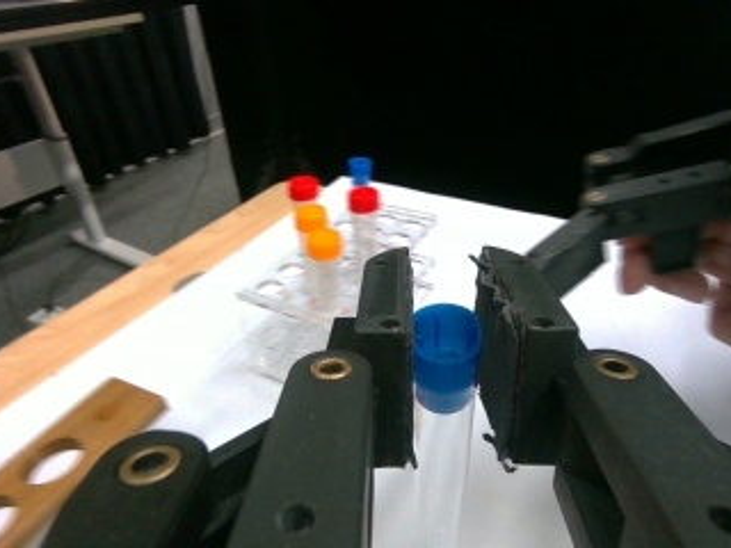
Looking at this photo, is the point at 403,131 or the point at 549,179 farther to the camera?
the point at 403,131

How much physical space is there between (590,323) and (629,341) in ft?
0.106

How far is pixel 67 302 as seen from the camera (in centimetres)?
154.3

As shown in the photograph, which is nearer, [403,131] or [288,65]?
[403,131]

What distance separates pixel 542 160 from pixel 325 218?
82.5 cm

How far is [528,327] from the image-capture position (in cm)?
7.0

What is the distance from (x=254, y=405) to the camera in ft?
1.134

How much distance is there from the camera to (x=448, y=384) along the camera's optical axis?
3.57 inches

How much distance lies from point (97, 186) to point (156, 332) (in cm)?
209.8

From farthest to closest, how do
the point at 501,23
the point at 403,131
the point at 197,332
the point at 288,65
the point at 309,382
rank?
the point at 288,65 → the point at 403,131 → the point at 501,23 → the point at 197,332 → the point at 309,382

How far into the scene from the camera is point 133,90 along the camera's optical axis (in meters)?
2.236

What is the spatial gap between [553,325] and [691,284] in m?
0.167

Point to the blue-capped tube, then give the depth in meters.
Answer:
(444, 377), 0.090 meters

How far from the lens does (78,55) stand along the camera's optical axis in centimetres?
200.3

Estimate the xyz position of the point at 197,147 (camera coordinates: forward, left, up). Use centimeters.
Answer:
(259.3, 85.2, 64.8)

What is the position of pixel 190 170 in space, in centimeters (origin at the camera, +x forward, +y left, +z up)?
(235.7, 80.6, 48.2)

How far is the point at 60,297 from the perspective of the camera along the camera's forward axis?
1559mm

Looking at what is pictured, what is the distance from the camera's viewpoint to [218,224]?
60.8cm
